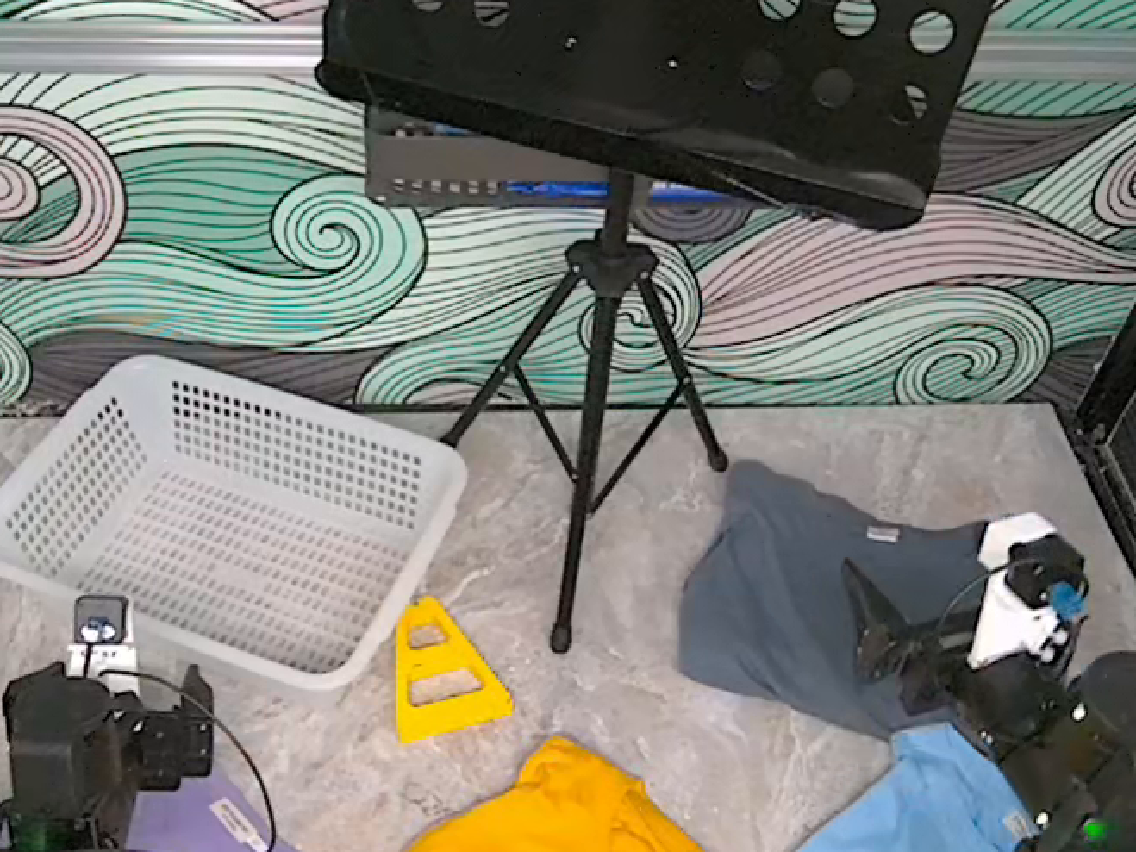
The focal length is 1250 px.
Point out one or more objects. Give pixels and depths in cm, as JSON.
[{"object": "white plastic laundry basket", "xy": [276, 538], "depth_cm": 112.5}, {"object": "yellow plastic triangular block", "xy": [445, 687], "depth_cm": 103.7}]
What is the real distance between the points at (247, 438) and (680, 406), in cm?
38.9
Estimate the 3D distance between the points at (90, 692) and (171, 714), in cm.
10.5
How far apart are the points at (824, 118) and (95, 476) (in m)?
0.69
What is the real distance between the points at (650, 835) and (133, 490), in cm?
55.9
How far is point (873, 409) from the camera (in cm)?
127.6
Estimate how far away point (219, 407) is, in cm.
113.3
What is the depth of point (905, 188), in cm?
76.7
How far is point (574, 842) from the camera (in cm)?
93.6
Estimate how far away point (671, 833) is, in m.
0.95
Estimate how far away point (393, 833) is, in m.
0.95
